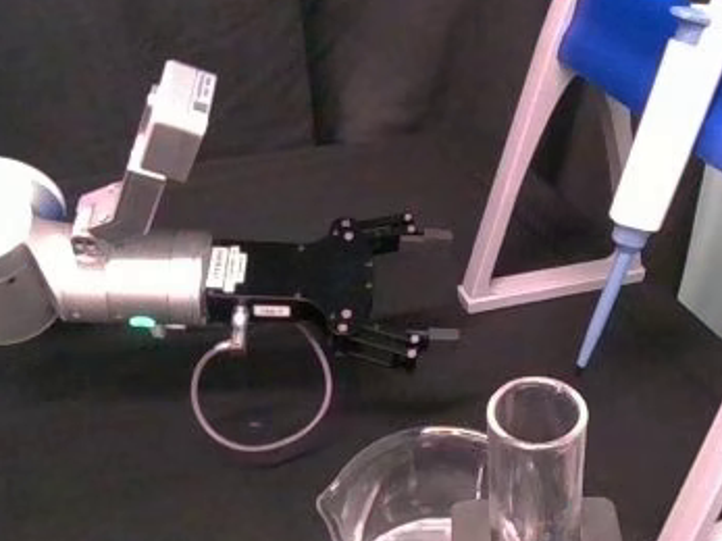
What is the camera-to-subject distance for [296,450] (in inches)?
21.08

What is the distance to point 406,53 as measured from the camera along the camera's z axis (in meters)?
0.905

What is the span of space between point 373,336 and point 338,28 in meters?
0.491

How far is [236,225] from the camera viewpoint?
0.799 m

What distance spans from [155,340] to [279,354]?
0.319 ft

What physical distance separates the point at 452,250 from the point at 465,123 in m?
0.277

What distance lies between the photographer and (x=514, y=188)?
2.001 feet

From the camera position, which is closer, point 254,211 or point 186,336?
point 186,336

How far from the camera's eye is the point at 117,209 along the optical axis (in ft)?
1.432

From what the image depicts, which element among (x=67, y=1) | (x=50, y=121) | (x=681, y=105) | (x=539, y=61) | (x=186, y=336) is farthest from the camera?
(x=50, y=121)

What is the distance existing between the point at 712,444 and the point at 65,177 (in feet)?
2.361

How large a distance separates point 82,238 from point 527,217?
0.450 meters

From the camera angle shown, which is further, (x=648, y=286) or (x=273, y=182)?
(x=273, y=182)

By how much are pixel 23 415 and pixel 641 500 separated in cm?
40.7

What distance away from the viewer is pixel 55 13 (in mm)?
803

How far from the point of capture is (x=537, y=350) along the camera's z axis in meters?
0.617

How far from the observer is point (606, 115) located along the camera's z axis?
60.3 cm

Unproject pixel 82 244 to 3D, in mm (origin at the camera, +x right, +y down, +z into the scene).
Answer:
(-148, -14, 462)

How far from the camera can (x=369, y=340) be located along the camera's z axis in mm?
483

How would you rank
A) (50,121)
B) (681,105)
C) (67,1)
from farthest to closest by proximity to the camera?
1. (50,121)
2. (67,1)
3. (681,105)

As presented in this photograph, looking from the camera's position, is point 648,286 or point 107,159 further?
point 107,159

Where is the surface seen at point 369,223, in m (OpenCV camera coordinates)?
(0.007, -0.030, 0.532)

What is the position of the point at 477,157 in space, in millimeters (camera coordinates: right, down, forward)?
(131, -127, 905)
